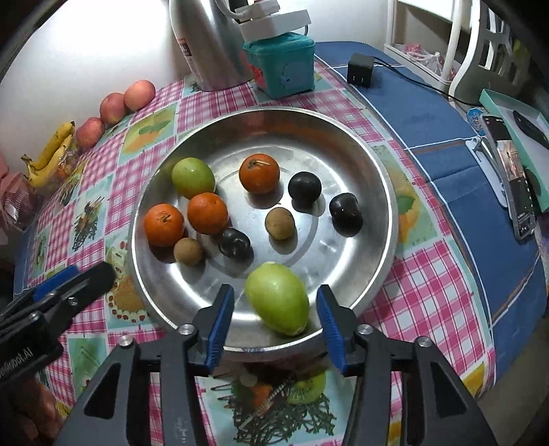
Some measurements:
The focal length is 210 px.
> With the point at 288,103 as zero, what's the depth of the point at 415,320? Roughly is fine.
-119 mm
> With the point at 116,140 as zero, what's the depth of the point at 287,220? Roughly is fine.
-136 mm
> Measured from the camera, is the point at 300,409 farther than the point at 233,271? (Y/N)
N
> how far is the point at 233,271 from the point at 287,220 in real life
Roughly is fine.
63 mm
